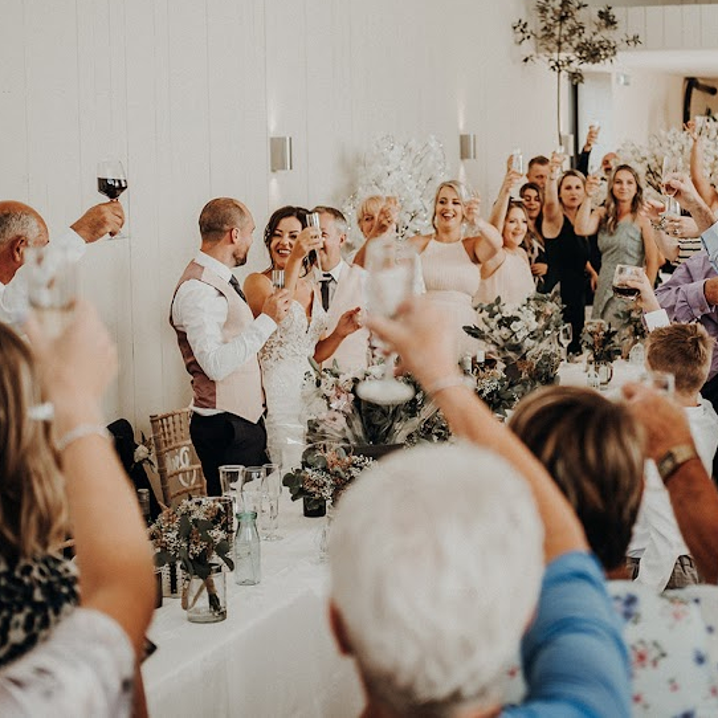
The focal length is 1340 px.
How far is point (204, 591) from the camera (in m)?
3.021
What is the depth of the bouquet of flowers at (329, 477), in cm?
366.8
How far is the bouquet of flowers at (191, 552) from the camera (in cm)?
300.2
